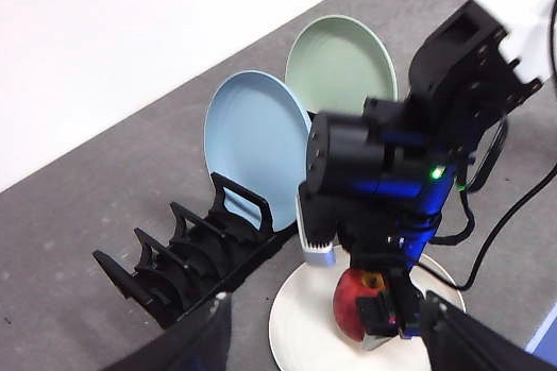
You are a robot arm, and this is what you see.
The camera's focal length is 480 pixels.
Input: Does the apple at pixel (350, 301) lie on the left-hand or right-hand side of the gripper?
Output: right
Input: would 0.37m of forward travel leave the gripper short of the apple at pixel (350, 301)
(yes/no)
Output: no
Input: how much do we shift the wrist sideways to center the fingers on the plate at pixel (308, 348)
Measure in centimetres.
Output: left 1.9cm
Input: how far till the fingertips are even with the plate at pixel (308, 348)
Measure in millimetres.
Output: about 307mm
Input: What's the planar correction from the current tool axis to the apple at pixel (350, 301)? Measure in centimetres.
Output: right 2.2cm / down 17.1cm
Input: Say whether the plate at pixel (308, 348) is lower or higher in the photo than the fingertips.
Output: lower
